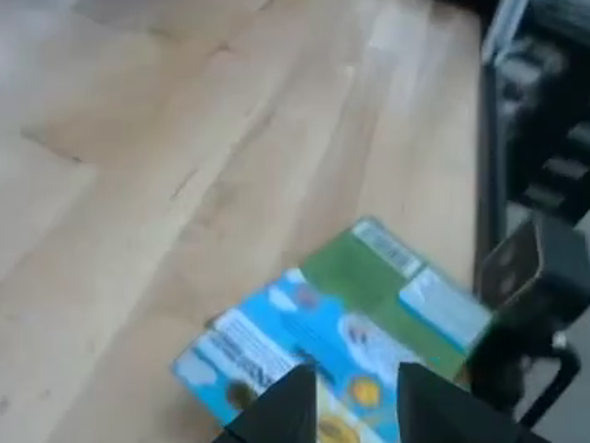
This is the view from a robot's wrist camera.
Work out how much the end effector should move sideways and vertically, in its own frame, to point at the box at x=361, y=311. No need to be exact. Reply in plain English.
It's 1 cm right and 2 cm down in the gripper's frame.
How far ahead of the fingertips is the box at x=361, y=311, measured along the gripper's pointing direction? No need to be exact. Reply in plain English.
About 9 cm along the axis.
